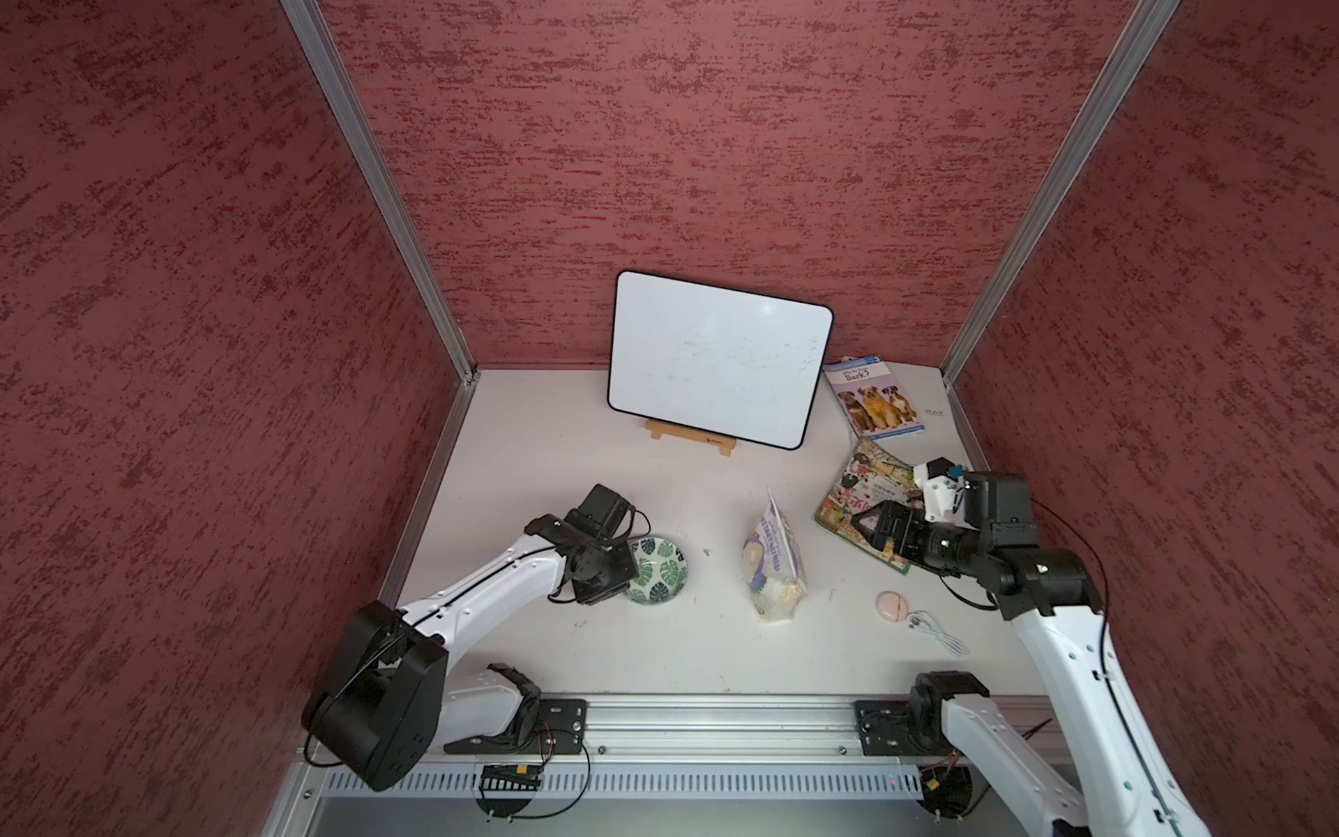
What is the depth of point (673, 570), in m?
0.876
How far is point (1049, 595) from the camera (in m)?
0.477
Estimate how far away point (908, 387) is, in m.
1.216
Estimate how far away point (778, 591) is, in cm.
78.3
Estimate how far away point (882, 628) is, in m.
0.856
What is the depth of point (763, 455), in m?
1.075
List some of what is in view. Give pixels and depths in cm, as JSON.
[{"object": "wooden whiteboard easel stand", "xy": [727, 446], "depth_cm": 105.1}, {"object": "dog cover book", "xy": [876, 407], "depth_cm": 113.1}, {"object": "white whiteboard black frame", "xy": [739, 368], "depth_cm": 97.5}]
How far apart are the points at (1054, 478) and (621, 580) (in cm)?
79.7
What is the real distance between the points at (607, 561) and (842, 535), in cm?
46.2
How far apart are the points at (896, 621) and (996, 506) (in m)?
0.388
